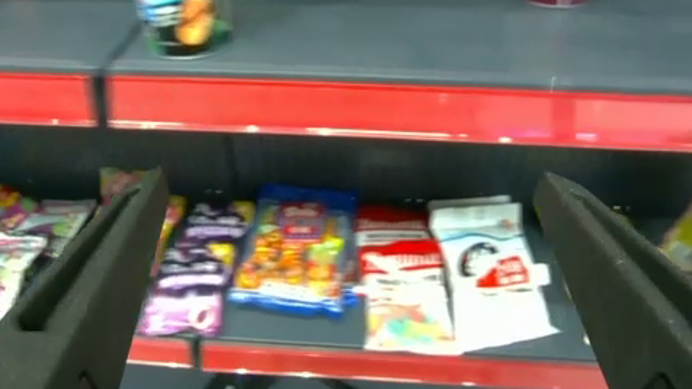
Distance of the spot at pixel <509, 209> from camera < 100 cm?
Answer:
Yep
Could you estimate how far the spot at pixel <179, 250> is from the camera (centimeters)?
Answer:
74.1 cm
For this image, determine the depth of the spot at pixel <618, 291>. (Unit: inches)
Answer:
3.8 in
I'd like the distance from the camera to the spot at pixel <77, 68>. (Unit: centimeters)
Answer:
36.7 cm
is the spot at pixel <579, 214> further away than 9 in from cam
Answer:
Nope
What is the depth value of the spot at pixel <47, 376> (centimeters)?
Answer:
6.7 cm
